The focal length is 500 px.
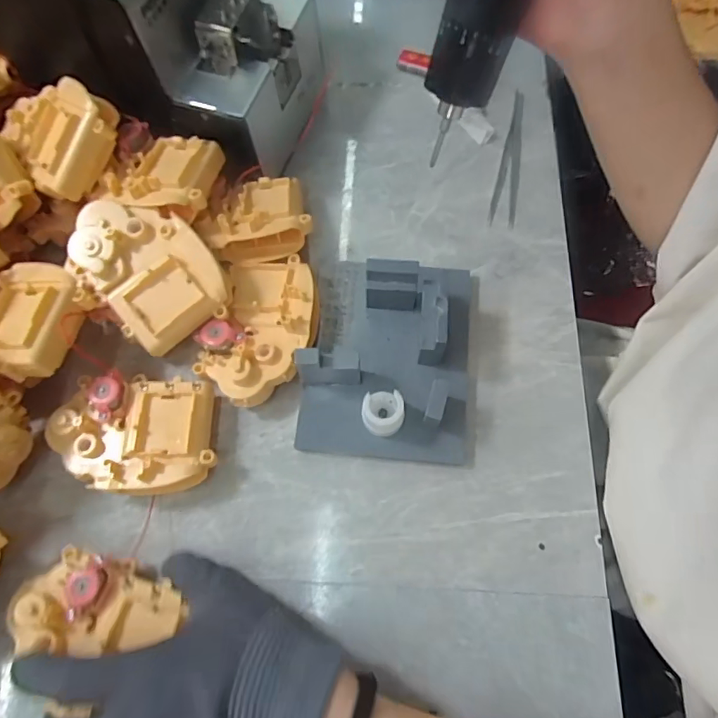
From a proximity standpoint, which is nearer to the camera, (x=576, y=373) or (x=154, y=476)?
(x=154, y=476)

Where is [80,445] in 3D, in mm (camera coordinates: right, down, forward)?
(-167, 52, 298)

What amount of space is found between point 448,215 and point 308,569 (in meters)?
0.271

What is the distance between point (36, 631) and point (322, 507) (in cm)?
16.4

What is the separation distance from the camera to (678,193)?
27.8cm

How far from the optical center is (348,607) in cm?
29.1

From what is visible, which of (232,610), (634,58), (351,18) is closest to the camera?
(634,58)

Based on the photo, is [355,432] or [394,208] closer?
[355,432]

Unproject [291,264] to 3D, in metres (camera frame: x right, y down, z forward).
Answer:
(-0.047, -0.066, 0.343)

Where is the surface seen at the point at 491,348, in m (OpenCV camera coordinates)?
(0.092, -0.008, 0.344)

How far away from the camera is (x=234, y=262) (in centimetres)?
34.4

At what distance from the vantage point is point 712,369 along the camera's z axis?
0.859 feet

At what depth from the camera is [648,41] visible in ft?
0.715

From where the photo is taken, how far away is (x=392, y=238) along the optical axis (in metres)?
0.378

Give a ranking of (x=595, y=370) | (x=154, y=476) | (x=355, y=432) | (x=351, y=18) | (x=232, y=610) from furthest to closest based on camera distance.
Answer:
(x=351, y=18) → (x=595, y=370) → (x=355, y=432) → (x=154, y=476) → (x=232, y=610)

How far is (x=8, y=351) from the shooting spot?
0.278 metres

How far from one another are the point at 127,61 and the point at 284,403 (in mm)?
235

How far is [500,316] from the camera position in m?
0.352

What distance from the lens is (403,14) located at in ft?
1.519

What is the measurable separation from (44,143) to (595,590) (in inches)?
17.37

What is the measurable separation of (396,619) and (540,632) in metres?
0.082

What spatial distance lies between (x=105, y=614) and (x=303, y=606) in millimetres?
108

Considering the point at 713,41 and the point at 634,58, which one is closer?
the point at 634,58
